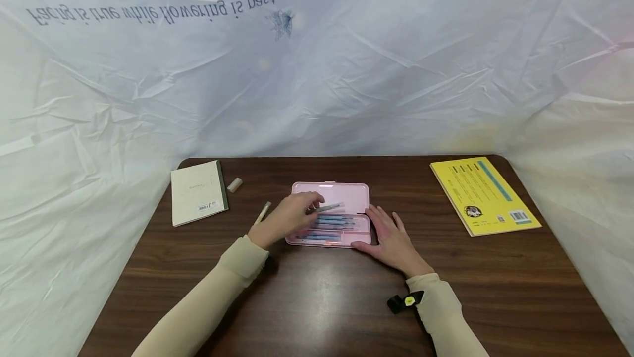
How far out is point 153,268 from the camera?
0.53m

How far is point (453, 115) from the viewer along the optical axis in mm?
529

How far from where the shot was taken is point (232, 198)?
0.65 meters

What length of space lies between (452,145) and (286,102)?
46.6cm

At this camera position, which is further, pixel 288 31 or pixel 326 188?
pixel 326 188

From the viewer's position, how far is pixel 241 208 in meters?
0.62

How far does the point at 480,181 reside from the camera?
0.61 metres

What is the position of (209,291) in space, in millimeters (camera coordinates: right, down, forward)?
(-176, 209, 379)

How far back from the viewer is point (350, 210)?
57.1 cm

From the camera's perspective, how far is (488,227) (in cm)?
53.2

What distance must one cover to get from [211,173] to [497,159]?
850 mm

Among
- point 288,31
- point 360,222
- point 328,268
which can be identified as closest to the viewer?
point 288,31

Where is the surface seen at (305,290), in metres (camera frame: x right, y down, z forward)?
(-0.024, 0.271, 0.491)

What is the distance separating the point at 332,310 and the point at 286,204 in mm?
254

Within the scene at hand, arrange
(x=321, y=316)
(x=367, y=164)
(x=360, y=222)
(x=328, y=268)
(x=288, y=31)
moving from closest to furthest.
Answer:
(x=288, y=31) < (x=321, y=316) < (x=328, y=268) < (x=360, y=222) < (x=367, y=164)

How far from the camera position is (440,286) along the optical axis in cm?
41.9

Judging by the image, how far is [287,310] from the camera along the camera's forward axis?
474 mm

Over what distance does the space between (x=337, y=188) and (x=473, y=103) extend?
1.200ft

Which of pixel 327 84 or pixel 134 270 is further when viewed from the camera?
pixel 134 270

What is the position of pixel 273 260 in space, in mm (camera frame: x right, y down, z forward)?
(-98, 214, 530)

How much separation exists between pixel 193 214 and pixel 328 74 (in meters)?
0.51

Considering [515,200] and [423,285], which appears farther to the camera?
[515,200]

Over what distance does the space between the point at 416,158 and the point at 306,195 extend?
16.33 inches
